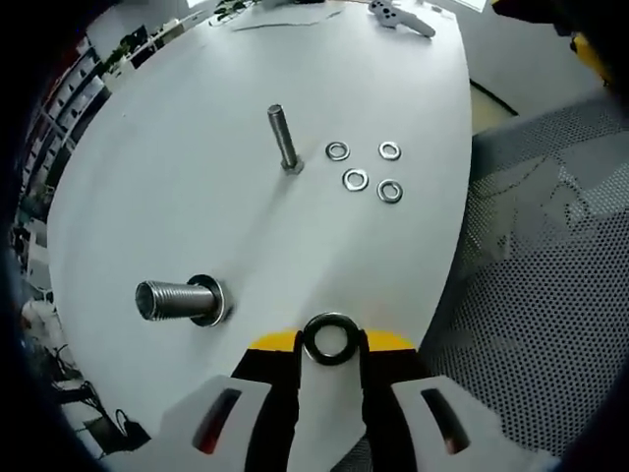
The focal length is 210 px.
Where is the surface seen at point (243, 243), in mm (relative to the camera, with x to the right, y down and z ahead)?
(-60, 3, 138)

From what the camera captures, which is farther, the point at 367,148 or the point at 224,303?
the point at 367,148

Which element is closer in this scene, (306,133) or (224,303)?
(224,303)

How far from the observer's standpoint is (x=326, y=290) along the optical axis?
5.12 inches

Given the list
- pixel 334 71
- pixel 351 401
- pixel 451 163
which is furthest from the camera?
pixel 334 71

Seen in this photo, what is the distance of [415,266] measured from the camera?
0.436ft

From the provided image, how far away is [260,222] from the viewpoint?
14.2cm

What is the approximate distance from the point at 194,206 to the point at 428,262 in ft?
0.619

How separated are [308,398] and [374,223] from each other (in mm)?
132

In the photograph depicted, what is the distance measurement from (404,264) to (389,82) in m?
0.208

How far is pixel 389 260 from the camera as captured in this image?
0.441ft

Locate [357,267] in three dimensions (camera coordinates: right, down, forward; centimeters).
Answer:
(1.9, 1.9, 13.3)

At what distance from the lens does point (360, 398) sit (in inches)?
4.37

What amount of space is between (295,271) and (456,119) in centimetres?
22.9

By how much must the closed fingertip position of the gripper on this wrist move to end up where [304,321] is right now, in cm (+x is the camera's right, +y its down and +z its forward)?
(-1.3, 0.2, 0.1)

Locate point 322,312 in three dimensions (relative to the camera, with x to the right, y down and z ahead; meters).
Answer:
(-0.003, 0.046, 0.127)

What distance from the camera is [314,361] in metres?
0.116

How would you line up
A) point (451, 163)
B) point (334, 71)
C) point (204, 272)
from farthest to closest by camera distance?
point (334, 71), point (451, 163), point (204, 272)

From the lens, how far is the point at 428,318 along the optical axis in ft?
0.407

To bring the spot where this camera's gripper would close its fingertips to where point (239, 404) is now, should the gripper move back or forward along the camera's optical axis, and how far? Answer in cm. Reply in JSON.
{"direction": "back", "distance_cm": 8.0}

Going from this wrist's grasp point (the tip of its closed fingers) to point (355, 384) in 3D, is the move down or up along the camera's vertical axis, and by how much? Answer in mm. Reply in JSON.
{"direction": "down", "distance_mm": 47}

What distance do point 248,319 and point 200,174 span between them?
5.11 inches

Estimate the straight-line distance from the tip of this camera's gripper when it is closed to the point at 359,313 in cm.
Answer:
2.3

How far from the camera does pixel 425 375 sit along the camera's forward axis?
5.9 cm

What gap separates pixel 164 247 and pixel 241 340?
0.341ft

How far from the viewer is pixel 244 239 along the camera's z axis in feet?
0.456

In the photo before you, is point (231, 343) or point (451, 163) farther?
point (451, 163)
